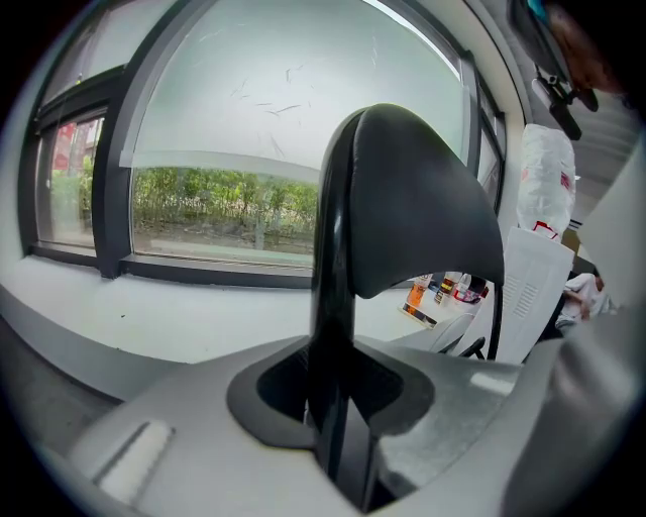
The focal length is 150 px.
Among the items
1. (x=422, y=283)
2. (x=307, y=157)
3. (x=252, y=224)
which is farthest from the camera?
(x=422, y=283)

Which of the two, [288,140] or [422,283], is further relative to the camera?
[422,283]

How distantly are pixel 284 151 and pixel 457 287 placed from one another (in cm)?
105.7

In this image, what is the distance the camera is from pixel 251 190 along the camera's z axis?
44.4cm

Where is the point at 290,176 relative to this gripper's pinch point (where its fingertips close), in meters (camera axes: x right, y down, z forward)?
(-0.119, -0.322, 0.332)

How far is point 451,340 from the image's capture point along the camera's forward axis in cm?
62.5

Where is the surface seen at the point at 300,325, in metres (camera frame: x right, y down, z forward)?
(-0.064, 0.167, 0.372)

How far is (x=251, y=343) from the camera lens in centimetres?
28.0

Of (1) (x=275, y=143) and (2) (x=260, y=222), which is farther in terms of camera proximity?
(2) (x=260, y=222)

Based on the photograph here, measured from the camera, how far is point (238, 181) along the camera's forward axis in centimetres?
41.7

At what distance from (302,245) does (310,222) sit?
0.309ft

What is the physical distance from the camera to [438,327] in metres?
0.506

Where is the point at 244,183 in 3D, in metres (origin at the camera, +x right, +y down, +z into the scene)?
(-0.257, -0.248, 0.426)

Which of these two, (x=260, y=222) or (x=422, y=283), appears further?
(x=422, y=283)

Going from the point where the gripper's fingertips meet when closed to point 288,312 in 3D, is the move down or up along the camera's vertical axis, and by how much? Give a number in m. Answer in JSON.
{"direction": "down", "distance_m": 0.092}

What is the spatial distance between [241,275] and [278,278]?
0.118 m

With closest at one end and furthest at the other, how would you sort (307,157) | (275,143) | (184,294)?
1. (184,294)
2. (275,143)
3. (307,157)

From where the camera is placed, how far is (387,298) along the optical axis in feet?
2.079

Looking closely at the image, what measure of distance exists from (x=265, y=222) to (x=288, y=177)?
17.1 cm

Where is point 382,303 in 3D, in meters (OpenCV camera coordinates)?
(0.229, 0.173, 0.582)

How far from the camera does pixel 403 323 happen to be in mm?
472

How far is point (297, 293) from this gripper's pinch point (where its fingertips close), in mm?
416

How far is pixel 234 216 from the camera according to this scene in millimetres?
457

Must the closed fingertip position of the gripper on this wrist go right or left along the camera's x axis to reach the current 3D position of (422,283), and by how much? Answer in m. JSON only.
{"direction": "right", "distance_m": 0.411}

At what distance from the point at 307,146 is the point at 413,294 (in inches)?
28.22

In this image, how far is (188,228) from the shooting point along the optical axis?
40.7 centimetres

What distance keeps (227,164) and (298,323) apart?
19.81 inches
